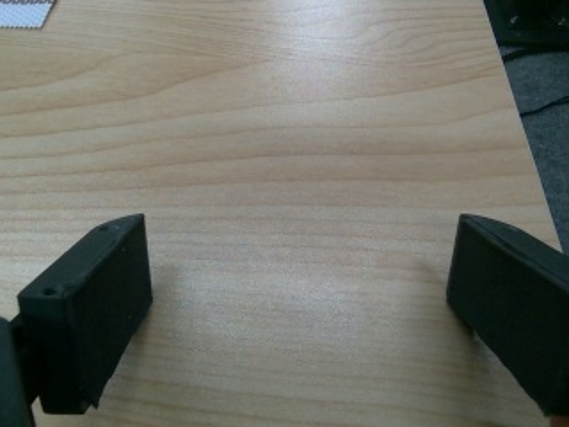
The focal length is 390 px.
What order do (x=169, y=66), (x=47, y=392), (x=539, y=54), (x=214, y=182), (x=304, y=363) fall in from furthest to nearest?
(x=539, y=54) > (x=169, y=66) > (x=214, y=182) > (x=304, y=363) > (x=47, y=392)

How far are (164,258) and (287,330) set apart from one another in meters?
0.039

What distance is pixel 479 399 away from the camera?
0.092 metres

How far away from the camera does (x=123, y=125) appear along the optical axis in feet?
0.420

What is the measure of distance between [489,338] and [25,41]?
0.183 metres

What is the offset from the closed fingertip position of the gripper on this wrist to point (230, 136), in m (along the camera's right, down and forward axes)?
(-0.022, -0.032, 0.015)

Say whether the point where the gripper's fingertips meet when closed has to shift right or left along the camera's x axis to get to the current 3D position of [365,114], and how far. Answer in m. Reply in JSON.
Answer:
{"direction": "right", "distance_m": 0.024}

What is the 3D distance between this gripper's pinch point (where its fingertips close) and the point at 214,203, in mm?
27

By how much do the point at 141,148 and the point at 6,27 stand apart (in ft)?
0.293

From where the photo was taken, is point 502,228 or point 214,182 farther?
point 214,182

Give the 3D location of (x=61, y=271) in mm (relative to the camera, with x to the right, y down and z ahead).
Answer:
(-37, 10, 63)

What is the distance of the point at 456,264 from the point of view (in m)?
0.087

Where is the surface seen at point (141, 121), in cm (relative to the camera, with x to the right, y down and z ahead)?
(-4.9, -3.1, 12.9)

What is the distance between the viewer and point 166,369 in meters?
0.092

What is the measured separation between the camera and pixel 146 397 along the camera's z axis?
0.089 meters

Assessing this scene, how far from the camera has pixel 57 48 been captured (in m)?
0.145

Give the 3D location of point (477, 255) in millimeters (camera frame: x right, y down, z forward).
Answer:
(39, 8, 80)

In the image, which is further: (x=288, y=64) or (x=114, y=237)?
(x=288, y=64)

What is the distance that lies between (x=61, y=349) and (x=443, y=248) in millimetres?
95

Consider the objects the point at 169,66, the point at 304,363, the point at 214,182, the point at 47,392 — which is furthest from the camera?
the point at 169,66

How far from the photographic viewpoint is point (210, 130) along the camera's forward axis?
12.8 cm

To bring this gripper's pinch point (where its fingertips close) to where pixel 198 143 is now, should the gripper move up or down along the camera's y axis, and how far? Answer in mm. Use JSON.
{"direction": "up", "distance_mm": 29}

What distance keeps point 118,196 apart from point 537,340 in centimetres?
10.8

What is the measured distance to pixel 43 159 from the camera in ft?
0.395

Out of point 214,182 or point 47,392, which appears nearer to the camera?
point 47,392

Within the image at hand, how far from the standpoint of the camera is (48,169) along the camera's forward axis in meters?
0.119

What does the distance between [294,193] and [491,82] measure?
0.287 feet
